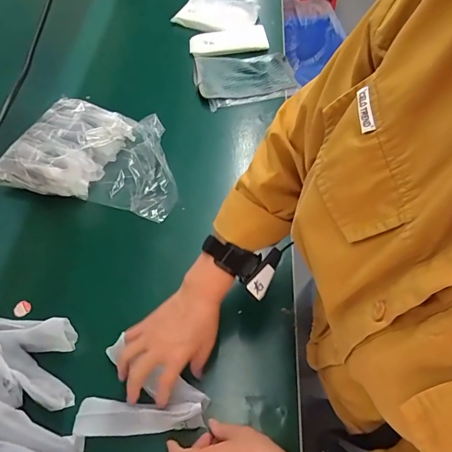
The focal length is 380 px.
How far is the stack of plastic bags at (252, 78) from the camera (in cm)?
86.2
